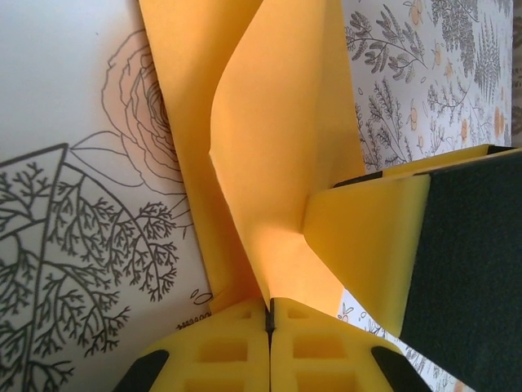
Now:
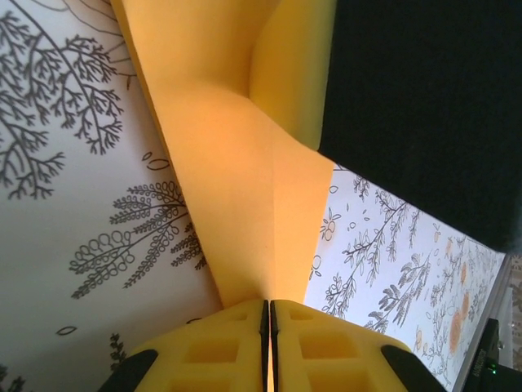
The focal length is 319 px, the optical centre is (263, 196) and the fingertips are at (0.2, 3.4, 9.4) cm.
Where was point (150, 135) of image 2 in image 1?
[198, 274]
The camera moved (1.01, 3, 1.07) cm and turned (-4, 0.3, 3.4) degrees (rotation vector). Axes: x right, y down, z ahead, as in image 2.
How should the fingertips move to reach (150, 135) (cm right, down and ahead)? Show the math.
Same point in image 1: (198, 274)
Lens distortion: small
Without the rotation = (198, 274) rotated by (4, -0.3, -3.4) degrees = (201, 255)
Disparity in y = 255 - 135 = 120 px
Pixels from centre = 255 - 196 = 59 px
Depth = (focal length × move down - pixels from centre × move ahead) / disparity = (319 × 3 - 59 × 1.07) / 120 = (957 - 63.13) / 120 = 893.87 / 120 = 7.4 cm
Right of the camera = (x - centre x) × depth / focal length = (150 - 263) × 7.4 / 319 = -2.6 cm
Down from the camera = (y - centre y) × depth / focal length = (135 - 196) × 7.4 / 319 = -1.4 cm
From the fingertips = (right, down, depth) - fingertips = (-2.6, -1.4, 7.4) - (0.2, 3.4, 9.4) = (-2.8, -4.8, -2.0) cm
Would the fingertips close on that exact spot? no
